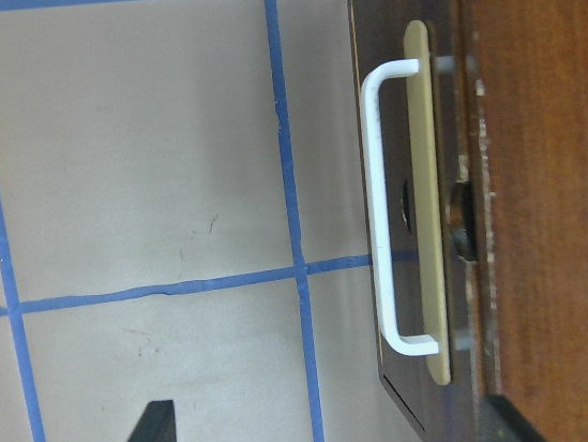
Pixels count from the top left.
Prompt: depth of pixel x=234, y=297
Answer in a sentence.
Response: The distance between the lens and pixel x=234, y=297 is 43.4 centimeters.

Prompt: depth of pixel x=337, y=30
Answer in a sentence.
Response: The distance between the lens and pixel x=337, y=30 is 42.1 centimeters.

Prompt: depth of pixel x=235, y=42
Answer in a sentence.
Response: The distance between the lens and pixel x=235, y=42 is 41.0 centimeters.

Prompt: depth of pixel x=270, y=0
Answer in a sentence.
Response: The distance between the lens and pixel x=270, y=0 is 41.1 centimeters.

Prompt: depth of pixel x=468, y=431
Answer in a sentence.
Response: The distance between the lens and pixel x=468, y=431 is 26.5 centimeters.

